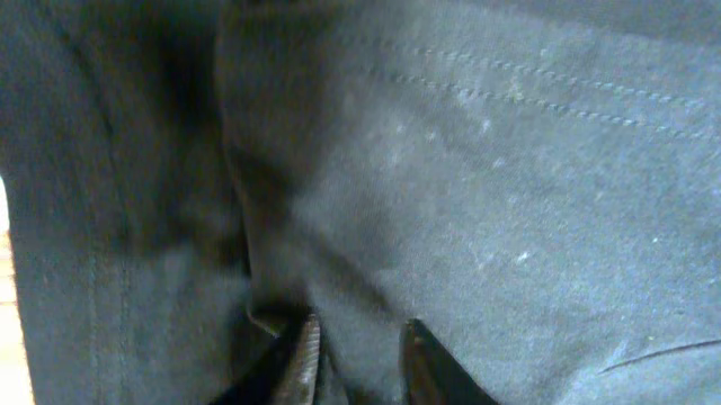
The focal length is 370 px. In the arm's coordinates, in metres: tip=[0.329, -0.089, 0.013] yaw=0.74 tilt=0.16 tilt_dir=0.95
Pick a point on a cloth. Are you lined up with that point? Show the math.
Cloth: pixel (434, 159)
Going straight down, the gripper lands at: (350, 295)
Gap right in the image ≈ 0.022 m
Gap up in the image ≈ 0.041 m
Image right, in the arm's axes = (cos(yaw), sin(yaw)) = (cos(0.74), sin(0.74)) = (0.738, 0.674)
Image up, in the arm's axes = (-sin(yaw), cos(yaw)) = (-0.674, 0.738)
Move = gap right * image right + gap up * image up = 0.022 * (0.738, 0.674) + 0.041 * (-0.674, 0.738) = (-0.011, 0.045) m
New position = tip + move = (0.329, -0.089) + (-0.011, 0.045) = (0.318, -0.044) m
Length of the move = sqrt((-0.011)^2 + 0.045^2) = 0.046 m
Lined up (within 0.02 m)? 0.046 >= 0.02, so no
